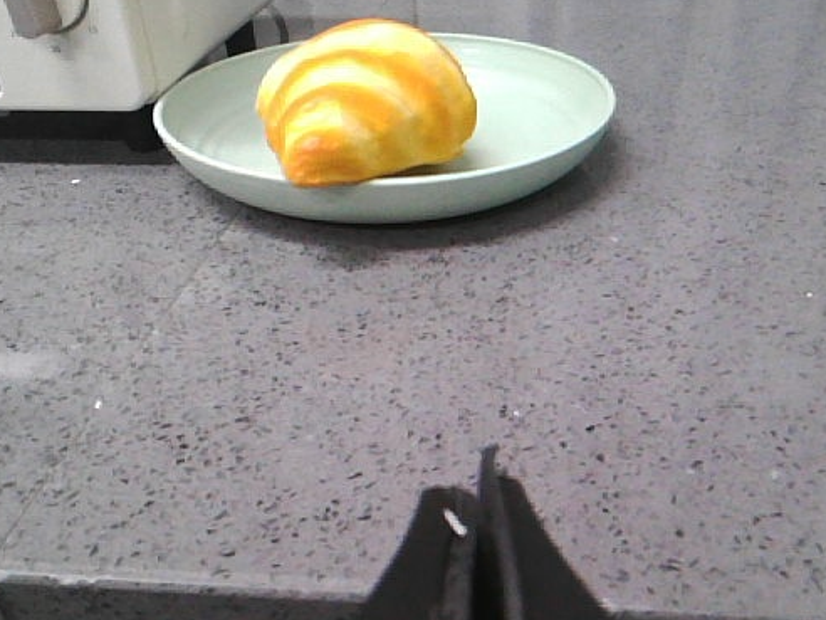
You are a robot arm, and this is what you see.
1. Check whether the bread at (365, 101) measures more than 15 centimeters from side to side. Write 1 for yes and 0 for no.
0
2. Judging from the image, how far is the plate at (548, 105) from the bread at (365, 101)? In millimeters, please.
Approximately 145 millimeters
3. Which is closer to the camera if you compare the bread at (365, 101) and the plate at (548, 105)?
The bread
